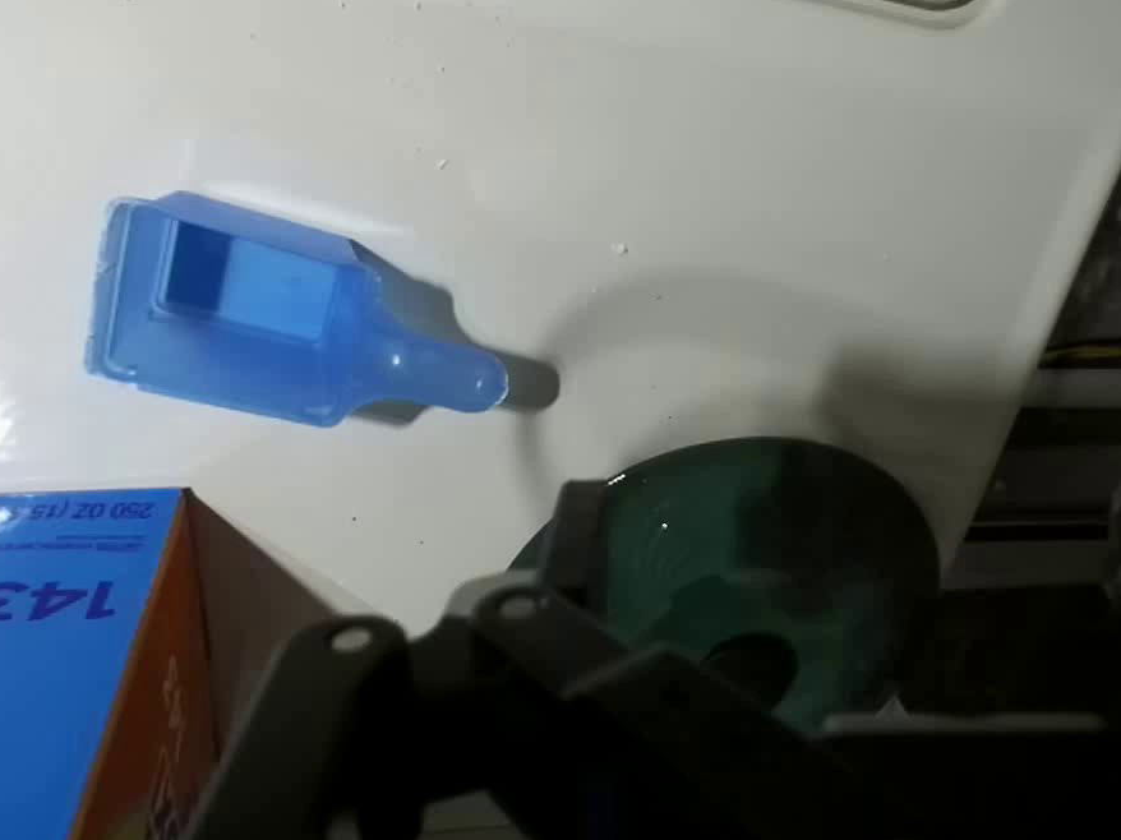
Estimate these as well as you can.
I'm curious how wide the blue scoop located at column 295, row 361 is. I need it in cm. About 6.7 cm, judging by the image.
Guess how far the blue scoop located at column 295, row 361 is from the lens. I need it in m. Its depth is about 0.332 m.
